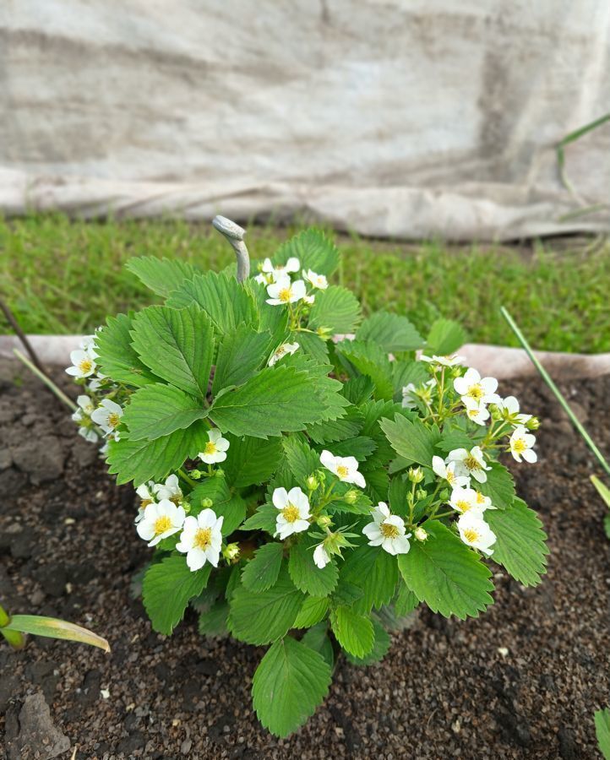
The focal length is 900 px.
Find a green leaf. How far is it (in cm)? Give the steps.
Location: (268, 404)
Edges: (211, 418), (314, 393)
Apparent span = √((314 - 211)² + (418 - 393)²) = 106 px
Real span ≈ 6.7 cm
Distance from the camera = focal length · real span / apparent span = 900 · 6.7 / 106 = 56.9 cm
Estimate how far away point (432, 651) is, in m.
0.752
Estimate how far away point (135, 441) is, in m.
0.569
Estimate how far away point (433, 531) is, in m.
0.586
